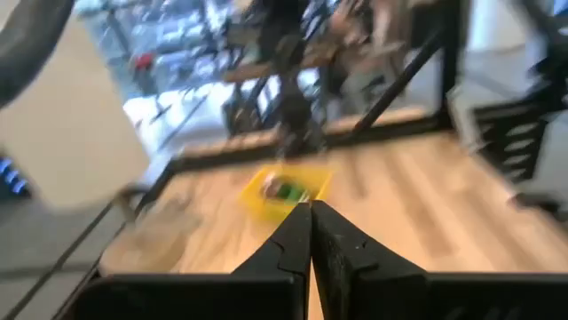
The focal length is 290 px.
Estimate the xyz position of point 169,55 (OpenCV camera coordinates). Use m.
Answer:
(-1.704, -1.571, 4.198)

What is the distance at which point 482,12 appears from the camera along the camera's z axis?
365.6 centimetres

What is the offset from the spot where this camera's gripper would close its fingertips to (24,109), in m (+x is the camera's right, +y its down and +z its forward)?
(-0.313, -0.080, 0.219)

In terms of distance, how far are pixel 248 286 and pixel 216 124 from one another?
3848mm

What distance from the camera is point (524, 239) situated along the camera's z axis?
1.329 ft

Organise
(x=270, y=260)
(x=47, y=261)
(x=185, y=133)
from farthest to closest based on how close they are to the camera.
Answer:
(x=185, y=133) → (x=47, y=261) → (x=270, y=260)

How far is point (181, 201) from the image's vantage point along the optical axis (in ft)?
2.101

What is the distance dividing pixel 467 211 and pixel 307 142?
1.270 feet

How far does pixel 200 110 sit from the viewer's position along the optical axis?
4227 mm

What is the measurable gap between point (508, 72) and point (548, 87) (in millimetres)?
3284

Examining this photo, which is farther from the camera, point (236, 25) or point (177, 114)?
point (177, 114)

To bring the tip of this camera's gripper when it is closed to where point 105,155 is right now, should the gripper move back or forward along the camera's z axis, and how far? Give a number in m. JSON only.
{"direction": "forward", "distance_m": 0.278}

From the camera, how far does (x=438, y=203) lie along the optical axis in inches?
19.88

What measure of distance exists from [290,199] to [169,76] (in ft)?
14.541

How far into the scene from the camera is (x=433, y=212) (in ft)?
1.602

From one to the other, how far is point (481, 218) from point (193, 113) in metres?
4.129

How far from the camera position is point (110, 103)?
393mm

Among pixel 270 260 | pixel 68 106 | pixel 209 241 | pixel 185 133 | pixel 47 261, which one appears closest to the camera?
pixel 270 260

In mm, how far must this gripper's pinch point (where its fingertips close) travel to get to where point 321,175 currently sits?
476

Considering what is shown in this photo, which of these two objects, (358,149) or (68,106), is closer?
(68,106)

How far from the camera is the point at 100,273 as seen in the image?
19.62 inches

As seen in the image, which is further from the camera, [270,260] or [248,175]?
[248,175]

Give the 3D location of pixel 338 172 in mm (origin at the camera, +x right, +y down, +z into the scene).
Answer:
(121, 21, 660)

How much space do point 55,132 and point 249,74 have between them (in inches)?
70.77

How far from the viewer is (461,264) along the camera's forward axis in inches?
15.44

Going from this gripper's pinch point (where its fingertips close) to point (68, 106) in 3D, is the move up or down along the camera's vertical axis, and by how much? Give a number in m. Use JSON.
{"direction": "up", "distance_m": 0.088}

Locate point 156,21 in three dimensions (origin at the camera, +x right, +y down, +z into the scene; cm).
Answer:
(-183.0, -199.1, 403.2)
